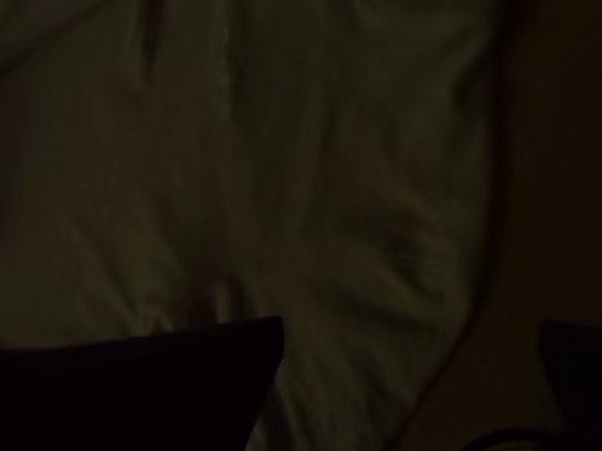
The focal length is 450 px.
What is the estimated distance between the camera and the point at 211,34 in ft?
0.851

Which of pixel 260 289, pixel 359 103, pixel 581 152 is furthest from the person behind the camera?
pixel 260 289

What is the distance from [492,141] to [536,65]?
4.6 centimetres

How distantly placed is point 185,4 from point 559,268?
0.278 m

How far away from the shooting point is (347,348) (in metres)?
0.243

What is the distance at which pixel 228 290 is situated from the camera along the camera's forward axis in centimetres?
26.9

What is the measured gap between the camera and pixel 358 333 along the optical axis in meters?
0.240

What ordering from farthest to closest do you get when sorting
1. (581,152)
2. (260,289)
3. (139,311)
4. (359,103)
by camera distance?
(139,311) > (260,289) > (359,103) > (581,152)

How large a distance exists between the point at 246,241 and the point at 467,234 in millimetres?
125

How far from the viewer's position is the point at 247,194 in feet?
0.845

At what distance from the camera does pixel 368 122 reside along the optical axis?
22.4cm

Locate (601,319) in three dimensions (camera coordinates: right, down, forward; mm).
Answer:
(150, 50, 187)

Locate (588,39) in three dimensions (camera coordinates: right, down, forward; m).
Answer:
(0.138, -0.095, 0.175)

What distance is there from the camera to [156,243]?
0.290 meters

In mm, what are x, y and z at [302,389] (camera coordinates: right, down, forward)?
(-3, 98, 258)

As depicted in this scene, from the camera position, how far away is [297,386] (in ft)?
0.850

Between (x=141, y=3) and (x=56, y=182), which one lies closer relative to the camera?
(x=141, y=3)

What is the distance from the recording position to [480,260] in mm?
208

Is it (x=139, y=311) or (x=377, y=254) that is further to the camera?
(x=139, y=311)

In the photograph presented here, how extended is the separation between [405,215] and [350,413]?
123 millimetres

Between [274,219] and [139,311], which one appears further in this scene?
[139,311]

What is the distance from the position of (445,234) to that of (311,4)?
14.7 cm

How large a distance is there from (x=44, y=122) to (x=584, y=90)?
0.398 meters
